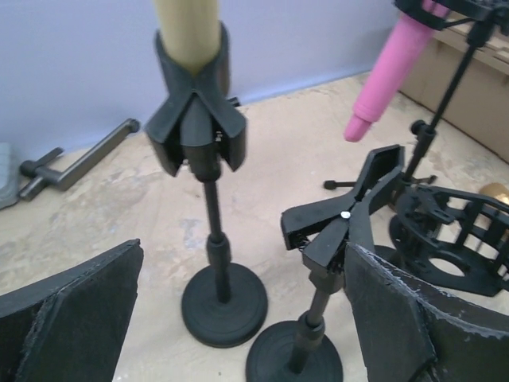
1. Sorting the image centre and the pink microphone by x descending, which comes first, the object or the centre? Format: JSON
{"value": "the object"}
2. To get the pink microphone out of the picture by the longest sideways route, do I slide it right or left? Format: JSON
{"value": "left"}
